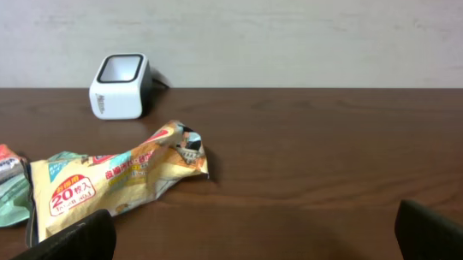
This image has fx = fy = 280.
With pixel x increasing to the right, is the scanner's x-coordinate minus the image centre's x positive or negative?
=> negative
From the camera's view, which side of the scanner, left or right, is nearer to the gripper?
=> right
